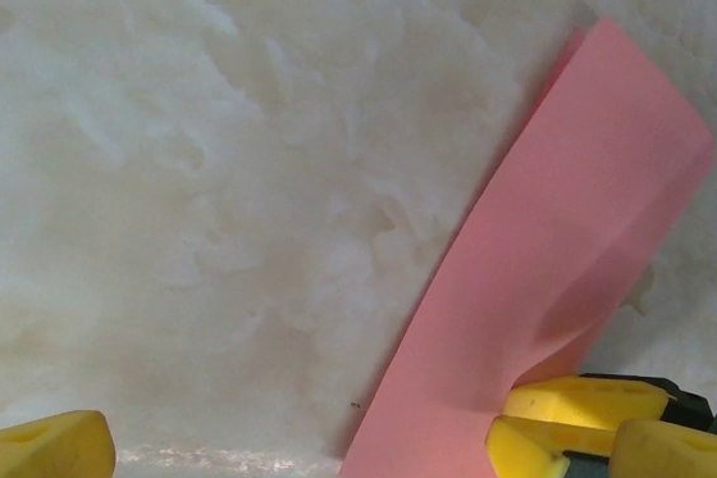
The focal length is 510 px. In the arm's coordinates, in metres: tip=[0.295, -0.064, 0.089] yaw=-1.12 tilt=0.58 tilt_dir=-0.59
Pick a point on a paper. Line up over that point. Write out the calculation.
Paper: pixel (612, 154)
Going straight down, the gripper lands at: (240, 328)
Gap right in the picture ≈ 0.166 m
Gap up in the picture ≈ 0.058 m
Picture right, in the arm's axes = (cos(yaw), sin(yaw)) = (cos(-1.12), sin(-1.12)) = (0.436, -0.900)
Picture up, in the arm's axes = (-sin(yaw), cos(yaw)) = (0.900, 0.436)
Move = gap right · picture right + gap up · picture up = 0.166 · (0.436, -0.900) + 0.058 · (0.900, 0.436) = (0.125, -0.124) m
Goal = tip + move = (0.295, -0.064) + (0.125, -0.124) = (0.420, -0.188) m
Length of the move = √(0.125² + (-0.124)²) = 0.176 m
Lined up before moving (within 0.02 m)? 0.176 ≥ 0.02, so no
